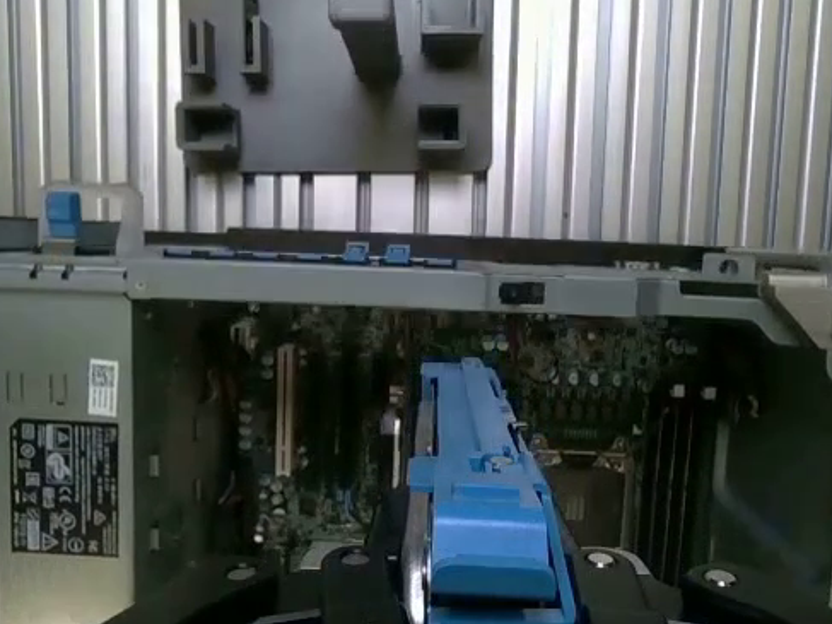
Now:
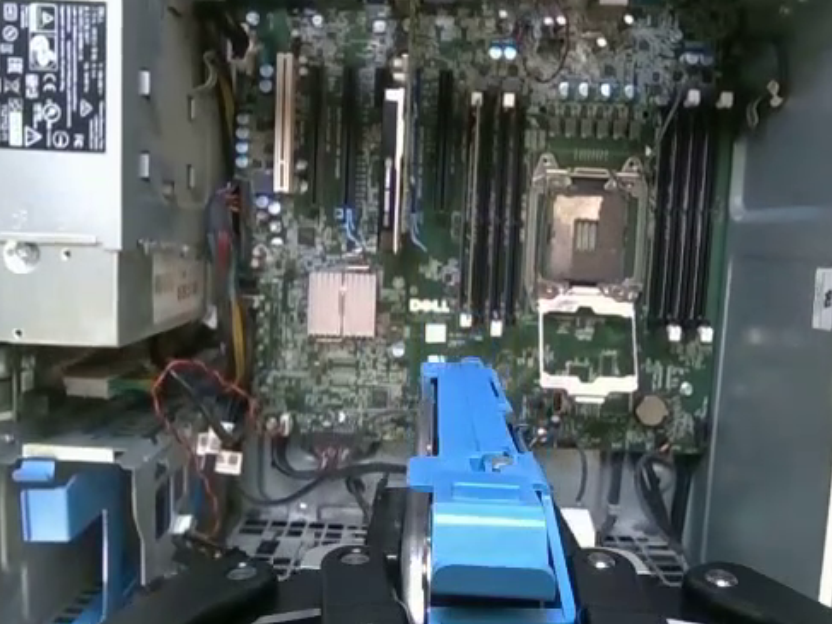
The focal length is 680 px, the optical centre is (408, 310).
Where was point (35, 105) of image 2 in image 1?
[51, 514]
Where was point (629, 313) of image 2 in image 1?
hidden
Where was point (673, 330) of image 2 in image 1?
hidden
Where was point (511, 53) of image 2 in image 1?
[504, 344]
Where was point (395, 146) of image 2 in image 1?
[391, 475]
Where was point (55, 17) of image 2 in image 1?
[70, 437]
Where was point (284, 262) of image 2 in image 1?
[286, 530]
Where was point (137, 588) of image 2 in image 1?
out of view
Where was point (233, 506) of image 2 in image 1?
out of view
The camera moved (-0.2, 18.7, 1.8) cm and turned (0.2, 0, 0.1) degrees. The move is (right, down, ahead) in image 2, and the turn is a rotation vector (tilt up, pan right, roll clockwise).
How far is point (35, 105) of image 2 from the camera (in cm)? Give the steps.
In image 1: (51, 514)
Lens distortion: small
Corrected for the turn = (51, 514) rotated by (-0.2, 0, -0.1) degrees = (51, 517)
Parallax in y = 517 - 105 = 412 px
Pixels from centre = 517 - 310 = 207 px
Depth = (focal length × move down - pixels from centre × move ahead) / parallax = (680 × 18.7 - 207 × 1.8) / 412 = (12716 - 372.6) / 412 = 12343.4 / 412 = 30.0 cm
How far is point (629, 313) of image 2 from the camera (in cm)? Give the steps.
In image 1: hidden, so can't triangulate
Depth by eye ≈ 44.3 cm
